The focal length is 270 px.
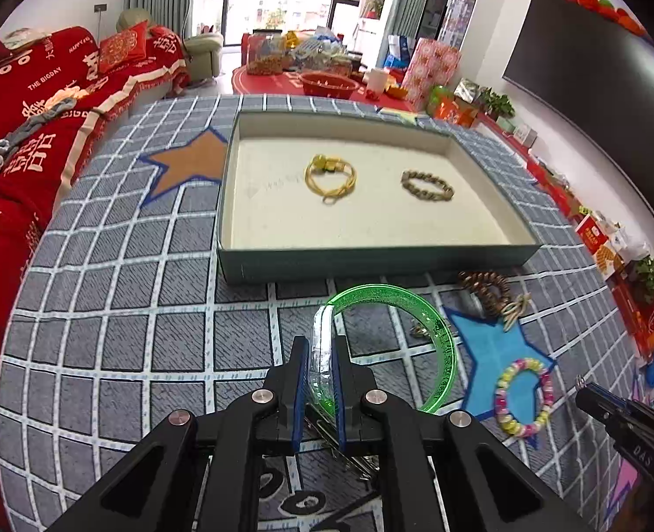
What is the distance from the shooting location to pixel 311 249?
15.0 cm

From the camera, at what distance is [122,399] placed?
107mm

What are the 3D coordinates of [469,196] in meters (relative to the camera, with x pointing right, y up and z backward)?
(0.174, 0.085, -0.291)

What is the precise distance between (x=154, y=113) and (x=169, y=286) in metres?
0.349

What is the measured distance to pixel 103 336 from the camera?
125mm

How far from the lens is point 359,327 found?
0.165 metres

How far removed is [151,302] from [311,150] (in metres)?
0.220

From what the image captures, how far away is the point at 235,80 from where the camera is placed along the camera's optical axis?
806mm

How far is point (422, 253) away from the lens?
0.173 m

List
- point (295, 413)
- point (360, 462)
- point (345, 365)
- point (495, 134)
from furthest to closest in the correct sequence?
point (495, 134) > point (360, 462) > point (345, 365) > point (295, 413)

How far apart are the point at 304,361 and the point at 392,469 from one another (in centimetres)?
5.5

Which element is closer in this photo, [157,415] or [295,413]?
[295,413]

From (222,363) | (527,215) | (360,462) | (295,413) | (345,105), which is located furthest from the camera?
(345,105)

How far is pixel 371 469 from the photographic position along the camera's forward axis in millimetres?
111

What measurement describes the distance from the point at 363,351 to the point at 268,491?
0.098 metres

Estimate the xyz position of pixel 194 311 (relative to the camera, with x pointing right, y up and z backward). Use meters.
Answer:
(-0.081, -0.027, -0.150)

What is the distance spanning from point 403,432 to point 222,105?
452 millimetres

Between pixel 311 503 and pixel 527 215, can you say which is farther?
pixel 527 215

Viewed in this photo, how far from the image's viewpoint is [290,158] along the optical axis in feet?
0.859

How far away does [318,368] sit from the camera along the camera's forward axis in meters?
0.117

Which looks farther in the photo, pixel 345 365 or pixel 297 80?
pixel 297 80

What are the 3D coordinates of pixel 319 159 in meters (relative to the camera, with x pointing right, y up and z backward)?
(-0.007, 0.101, -0.244)

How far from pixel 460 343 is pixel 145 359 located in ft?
0.673
